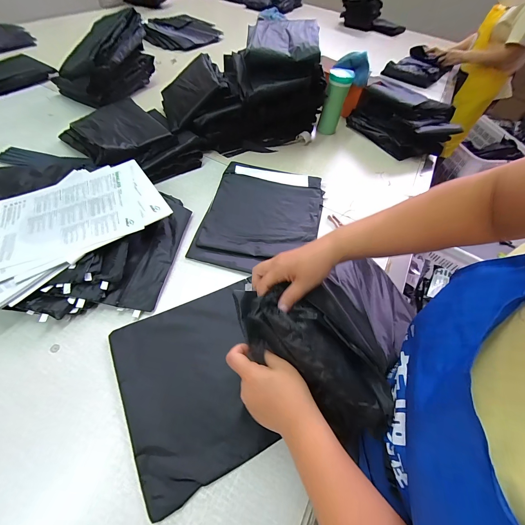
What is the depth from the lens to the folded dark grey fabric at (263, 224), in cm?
65.7
